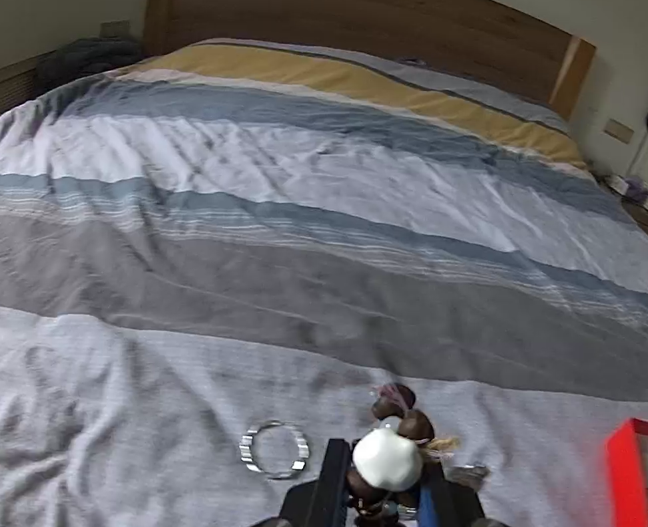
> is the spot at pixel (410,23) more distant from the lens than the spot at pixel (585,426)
yes
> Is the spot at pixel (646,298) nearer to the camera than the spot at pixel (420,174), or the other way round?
the spot at pixel (646,298)
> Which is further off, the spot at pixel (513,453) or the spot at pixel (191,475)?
the spot at pixel (513,453)
